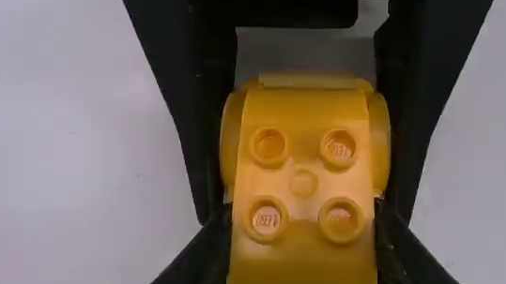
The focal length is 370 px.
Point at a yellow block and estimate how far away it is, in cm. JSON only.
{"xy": [305, 139], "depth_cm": 9.2}
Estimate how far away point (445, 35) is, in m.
0.093
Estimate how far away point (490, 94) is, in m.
0.158
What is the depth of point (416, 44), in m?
0.096
